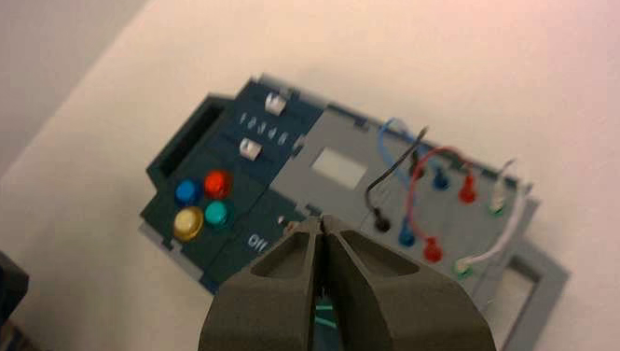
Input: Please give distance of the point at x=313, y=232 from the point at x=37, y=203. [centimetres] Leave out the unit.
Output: 63.5
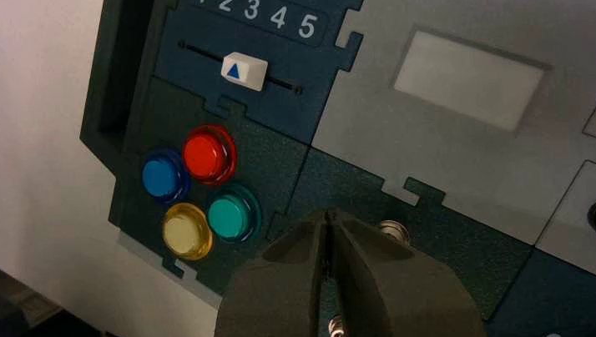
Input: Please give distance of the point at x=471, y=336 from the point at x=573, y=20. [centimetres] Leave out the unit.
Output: 11.7
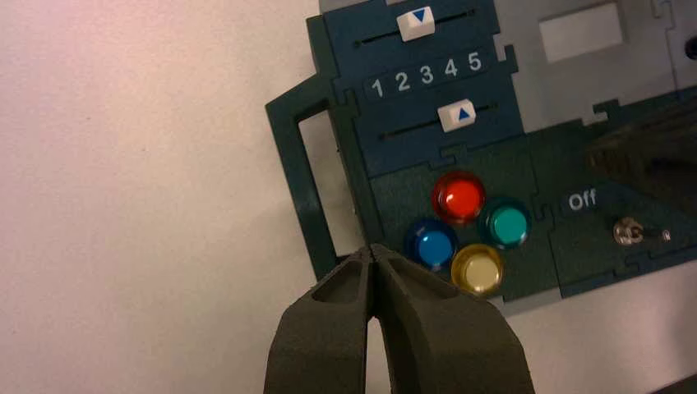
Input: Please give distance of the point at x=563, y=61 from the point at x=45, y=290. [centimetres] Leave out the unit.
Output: 43.0
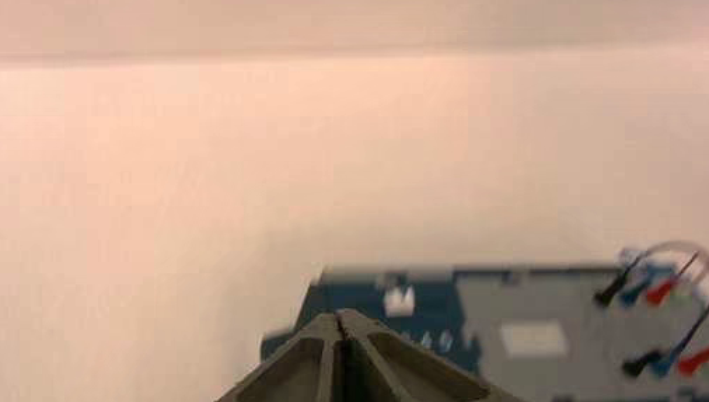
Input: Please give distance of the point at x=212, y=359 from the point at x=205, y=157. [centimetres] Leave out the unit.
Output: 20.7
